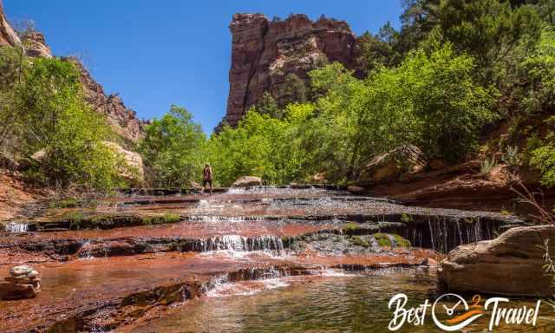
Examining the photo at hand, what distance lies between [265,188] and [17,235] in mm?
14704

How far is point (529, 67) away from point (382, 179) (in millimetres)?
10268

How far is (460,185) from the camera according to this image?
16875 millimetres

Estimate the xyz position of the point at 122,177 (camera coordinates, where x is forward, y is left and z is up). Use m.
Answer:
(22.83, 9.66, -0.68)

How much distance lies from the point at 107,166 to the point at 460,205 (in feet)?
55.8

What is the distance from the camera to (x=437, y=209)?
16.0 meters

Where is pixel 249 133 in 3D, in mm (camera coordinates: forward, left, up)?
(47406, 3654, 4328)

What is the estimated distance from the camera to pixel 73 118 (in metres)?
18.3

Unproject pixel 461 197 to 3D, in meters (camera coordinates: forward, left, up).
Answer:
(16.84, -8.49, -1.42)

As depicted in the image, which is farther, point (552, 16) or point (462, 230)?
point (552, 16)

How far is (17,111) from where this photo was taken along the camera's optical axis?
18.5 metres

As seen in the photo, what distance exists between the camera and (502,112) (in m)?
21.0

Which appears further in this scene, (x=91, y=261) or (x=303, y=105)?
(x=303, y=105)

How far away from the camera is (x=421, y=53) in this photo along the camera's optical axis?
2322 cm

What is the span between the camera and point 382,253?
1099 centimetres

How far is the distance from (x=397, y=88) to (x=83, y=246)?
1889 cm

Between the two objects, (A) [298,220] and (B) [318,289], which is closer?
(B) [318,289]

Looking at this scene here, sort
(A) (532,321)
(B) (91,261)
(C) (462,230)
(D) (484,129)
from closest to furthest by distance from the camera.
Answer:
(A) (532,321) → (B) (91,261) → (C) (462,230) → (D) (484,129)

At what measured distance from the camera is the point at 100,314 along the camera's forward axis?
5.56 meters

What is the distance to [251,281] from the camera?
8.27m

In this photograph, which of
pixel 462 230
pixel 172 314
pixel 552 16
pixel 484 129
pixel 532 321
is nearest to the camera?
pixel 532 321

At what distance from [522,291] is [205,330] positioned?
5716 millimetres

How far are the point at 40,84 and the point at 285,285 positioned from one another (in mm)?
18142
